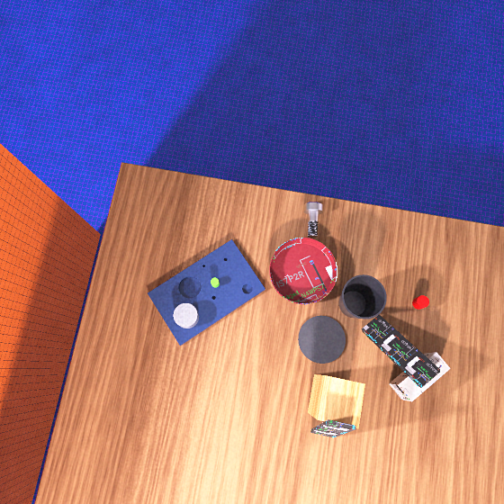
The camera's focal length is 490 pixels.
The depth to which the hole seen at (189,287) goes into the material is 0.008 metres.
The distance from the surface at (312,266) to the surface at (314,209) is 0.113 metres.
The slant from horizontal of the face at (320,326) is 0 deg.
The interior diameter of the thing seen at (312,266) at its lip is 0.128 metres.
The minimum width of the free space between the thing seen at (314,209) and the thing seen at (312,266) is 0.007 metres.
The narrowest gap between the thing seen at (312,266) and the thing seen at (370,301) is 0.019 metres.
